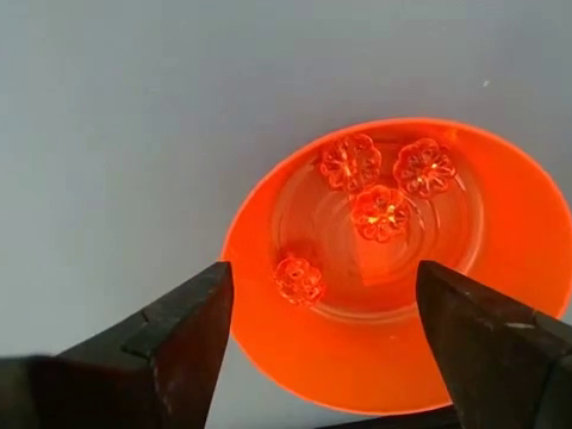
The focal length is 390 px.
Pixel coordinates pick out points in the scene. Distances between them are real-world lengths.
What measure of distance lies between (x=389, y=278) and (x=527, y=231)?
0.061 metres

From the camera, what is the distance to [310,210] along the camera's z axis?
0.166m

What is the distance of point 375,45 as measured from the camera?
0.463ft

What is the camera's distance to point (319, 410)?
22.3cm

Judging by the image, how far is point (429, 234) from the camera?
0.169 m

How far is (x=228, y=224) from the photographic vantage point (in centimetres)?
17.7

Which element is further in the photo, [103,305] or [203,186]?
[103,305]

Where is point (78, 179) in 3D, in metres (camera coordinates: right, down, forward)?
(-0.093, -0.016, 0.174)

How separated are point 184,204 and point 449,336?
0.124 m

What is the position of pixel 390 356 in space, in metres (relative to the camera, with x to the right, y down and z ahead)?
(0.046, 0.063, 0.171)

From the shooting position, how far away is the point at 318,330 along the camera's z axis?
0.580 ft

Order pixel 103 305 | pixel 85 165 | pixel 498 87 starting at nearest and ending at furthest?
1. pixel 498 87
2. pixel 85 165
3. pixel 103 305

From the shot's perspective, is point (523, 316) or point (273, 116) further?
point (273, 116)

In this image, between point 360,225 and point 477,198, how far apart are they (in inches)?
1.92

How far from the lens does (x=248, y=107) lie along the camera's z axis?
15.5 centimetres

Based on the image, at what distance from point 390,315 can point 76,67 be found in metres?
0.172

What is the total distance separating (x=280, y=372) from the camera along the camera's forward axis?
0.501 ft

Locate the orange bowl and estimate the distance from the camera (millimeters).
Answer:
[378,358], 172 millimeters
